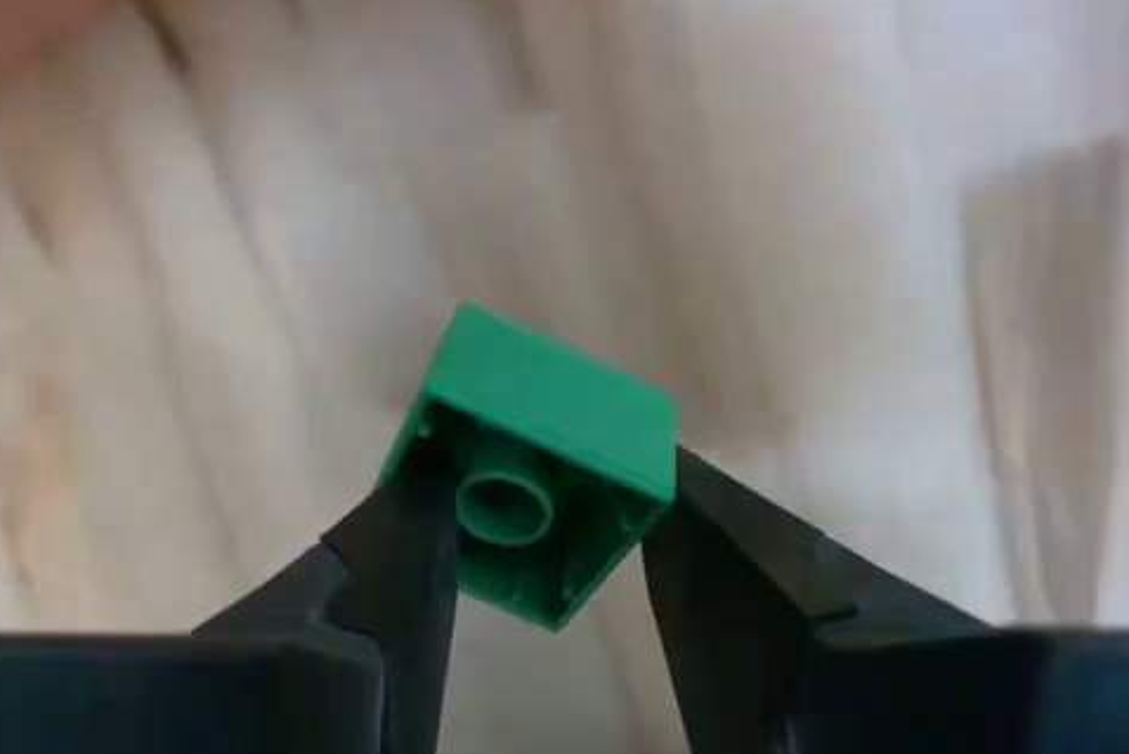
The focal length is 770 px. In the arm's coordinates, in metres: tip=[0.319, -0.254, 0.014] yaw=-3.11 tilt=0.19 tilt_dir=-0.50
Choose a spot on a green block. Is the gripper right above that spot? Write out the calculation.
Green block: at (530, 495)
Going straight down, the gripper lands at: (536, 482)
Error right in the picture ≈ 0.000 m
Error up in the picture ≈ 0.004 m
Picture right, in the arm's axes = (cos(yaw), sin(yaw)) = (cos(-3.11), sin(-3.11)) = (-1.000, -0.032)
Picture up, in the arm's axes = (-sin(yaw), cos(yaw)) = (0.032, -1.000)
Move = error right × picture right + error up × picture up = 0.000 × (-1.000, -0.032) + 0.004 × (0.032, -1.000) = (0.000, -0.004) m
Goal = tip + move = (0.319, -0.254) + (0.000, -0.004) = (0.319, -0.258) m
Distance to move = √(0.000² + (-0.004)²) = 0.004 m
Lined up (within 0.02 m)? 0.004 < 0.02, so yes
